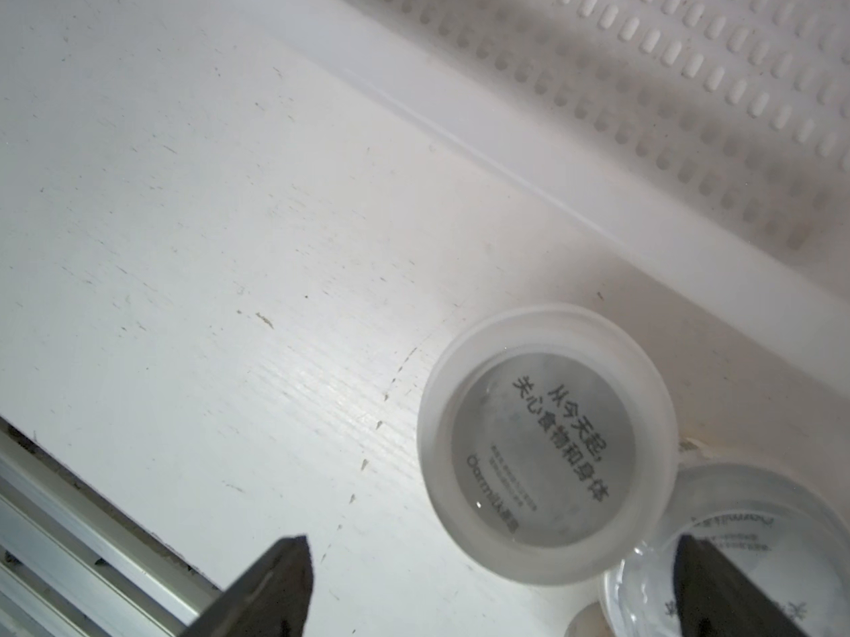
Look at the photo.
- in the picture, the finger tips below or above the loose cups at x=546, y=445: Below
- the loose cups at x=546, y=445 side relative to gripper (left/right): Right
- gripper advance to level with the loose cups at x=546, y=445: 3.3 cm
